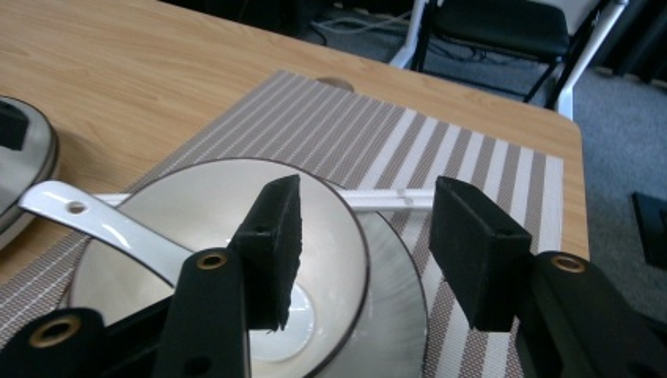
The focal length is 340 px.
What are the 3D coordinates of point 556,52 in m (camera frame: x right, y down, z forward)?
(0.588, -0.357, 0.894)

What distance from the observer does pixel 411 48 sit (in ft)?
5.509

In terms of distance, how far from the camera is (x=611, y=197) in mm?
1123

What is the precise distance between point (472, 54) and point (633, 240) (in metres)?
1.141

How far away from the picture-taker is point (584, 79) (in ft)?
5.446

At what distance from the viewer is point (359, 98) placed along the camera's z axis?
1.165ft

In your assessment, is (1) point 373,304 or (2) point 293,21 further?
(2) point 293,21

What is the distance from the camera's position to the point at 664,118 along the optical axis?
1464 mm

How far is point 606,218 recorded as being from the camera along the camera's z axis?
1059 millimetres

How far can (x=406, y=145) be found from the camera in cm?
30.7

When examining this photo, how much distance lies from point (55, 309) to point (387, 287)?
185mm

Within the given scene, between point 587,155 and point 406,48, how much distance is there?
913 mm

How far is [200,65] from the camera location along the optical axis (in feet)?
1.255

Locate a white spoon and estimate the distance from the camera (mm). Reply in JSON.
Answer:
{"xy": [101, 226], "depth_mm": 140}

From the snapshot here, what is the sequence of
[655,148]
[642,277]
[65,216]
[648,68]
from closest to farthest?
[65,216] → [642,277] → [655,148] → [648,68]

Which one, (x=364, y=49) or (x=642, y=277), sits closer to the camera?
(x=642, y=277)

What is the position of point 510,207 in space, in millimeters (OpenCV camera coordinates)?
(138, 15, 264)

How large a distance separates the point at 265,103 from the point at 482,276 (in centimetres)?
30.2
